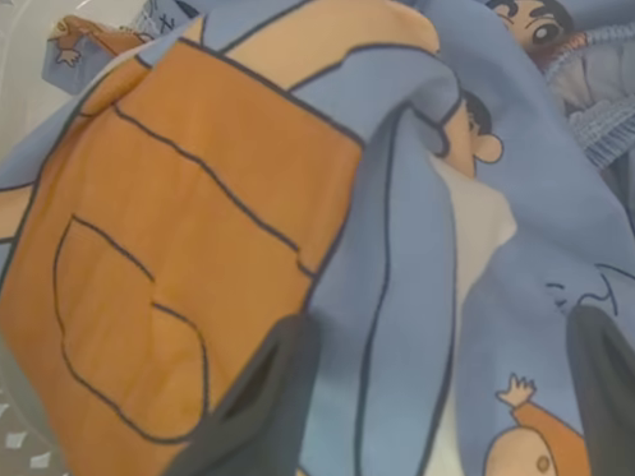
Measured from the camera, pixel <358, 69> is 12 centimetres away.
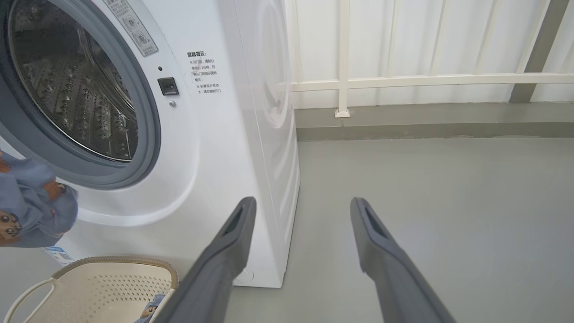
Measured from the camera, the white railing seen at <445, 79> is 96 centimetres away.
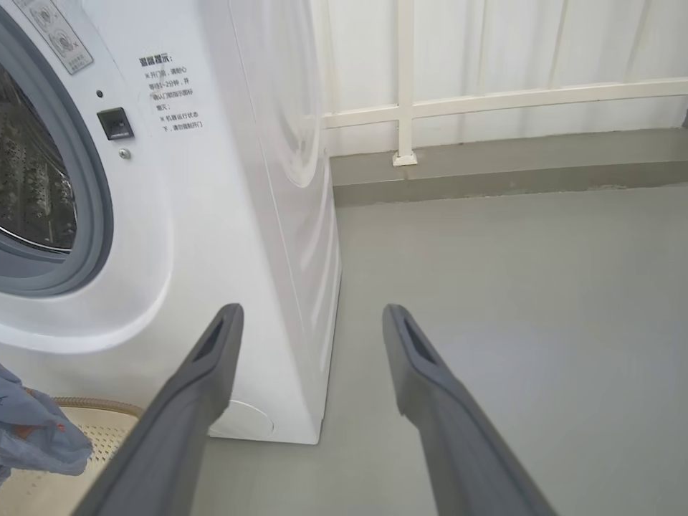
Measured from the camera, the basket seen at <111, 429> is 44 centimetres away.
